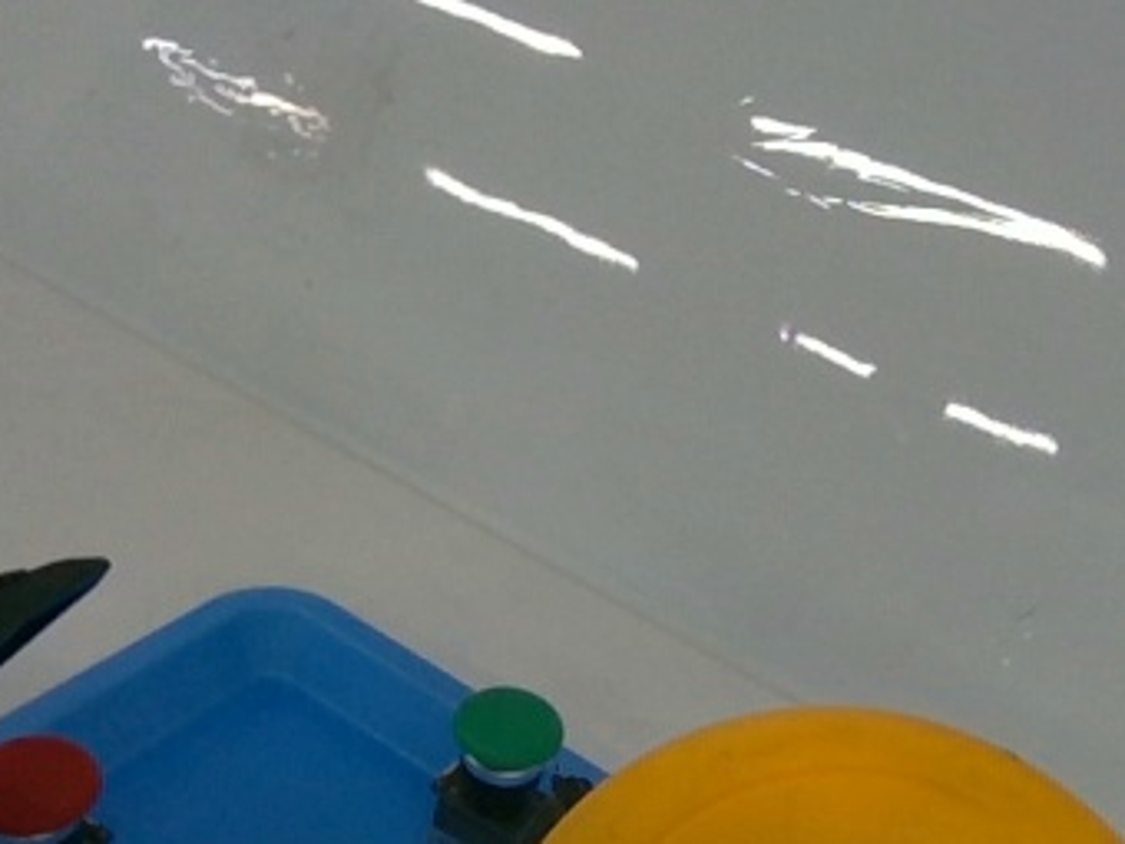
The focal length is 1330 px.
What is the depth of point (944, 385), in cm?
59.9
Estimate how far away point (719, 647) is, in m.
0.643
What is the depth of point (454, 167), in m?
0.691
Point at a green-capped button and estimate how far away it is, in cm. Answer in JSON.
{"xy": [511, 729], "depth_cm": 44.7}
